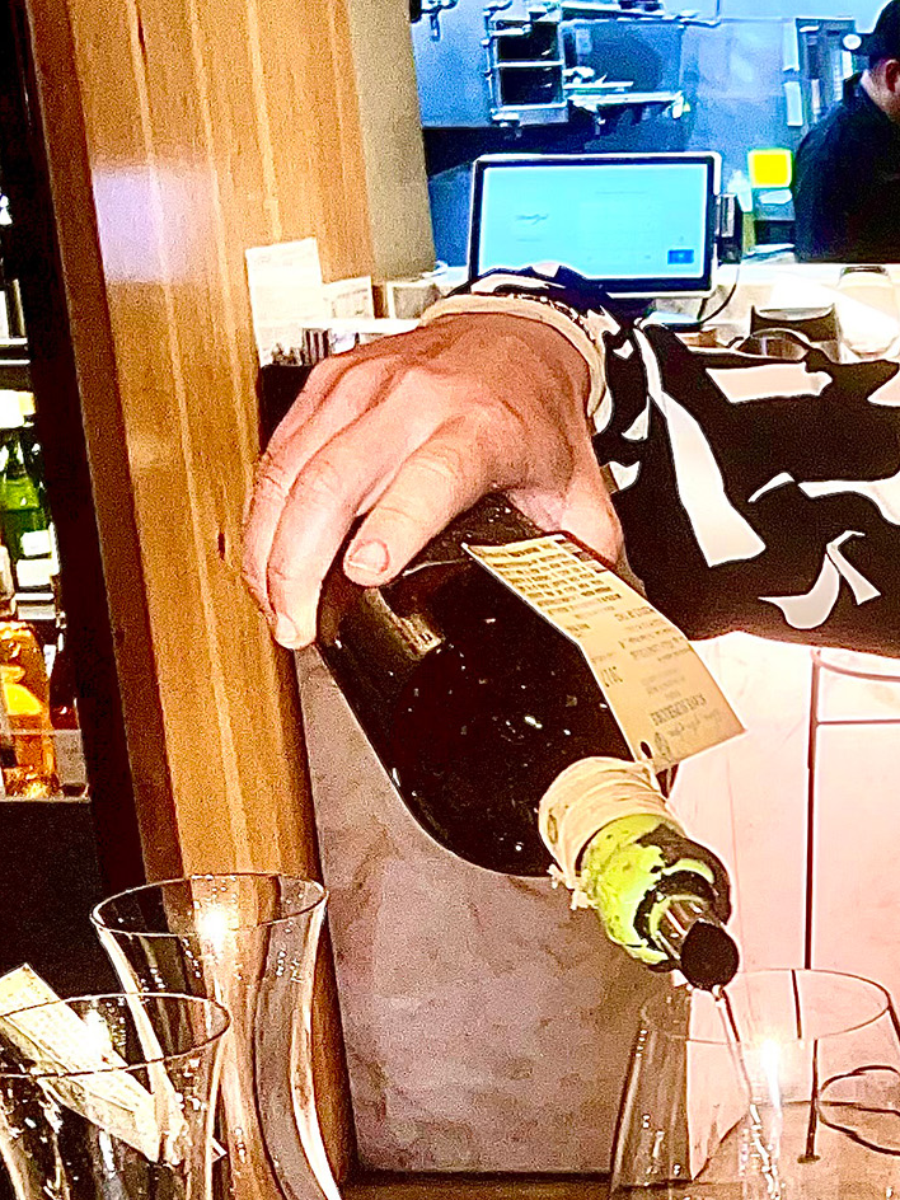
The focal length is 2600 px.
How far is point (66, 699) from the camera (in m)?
3.37
